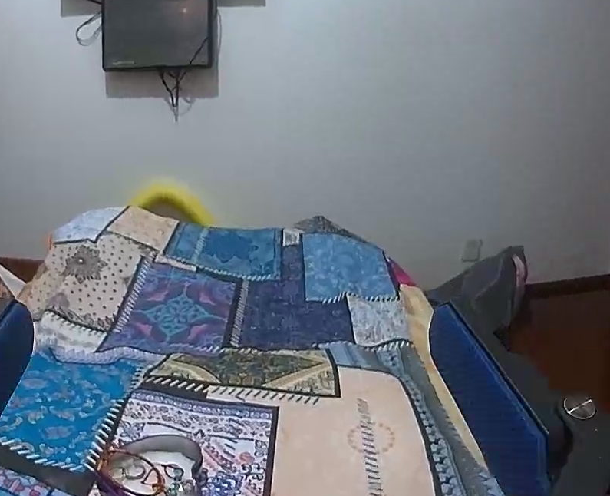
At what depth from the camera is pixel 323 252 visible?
102.1cm

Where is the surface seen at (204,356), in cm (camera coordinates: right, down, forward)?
(-14.3, 16.3, 68.0)

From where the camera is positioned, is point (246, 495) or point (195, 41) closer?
point (246, 495)

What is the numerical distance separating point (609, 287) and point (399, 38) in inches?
62.77

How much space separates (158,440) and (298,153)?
1.381m

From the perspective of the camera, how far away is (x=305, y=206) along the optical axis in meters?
1.770

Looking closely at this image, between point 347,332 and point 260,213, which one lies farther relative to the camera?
point 260,213

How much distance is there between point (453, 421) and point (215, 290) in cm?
50.5

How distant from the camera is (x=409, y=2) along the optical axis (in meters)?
1.530

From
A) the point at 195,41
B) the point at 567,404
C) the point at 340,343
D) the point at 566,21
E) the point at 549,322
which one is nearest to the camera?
the point at 567,404

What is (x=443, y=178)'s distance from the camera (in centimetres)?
178.3

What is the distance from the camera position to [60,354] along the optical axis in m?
0.660

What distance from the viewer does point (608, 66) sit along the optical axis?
167.8 centimetres

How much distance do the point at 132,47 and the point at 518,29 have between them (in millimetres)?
1470

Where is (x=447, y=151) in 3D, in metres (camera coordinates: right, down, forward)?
(0.556, -0.350, 1.745)

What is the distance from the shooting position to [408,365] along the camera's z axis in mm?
730

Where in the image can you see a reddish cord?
(150, 473)

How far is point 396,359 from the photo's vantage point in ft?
2.428
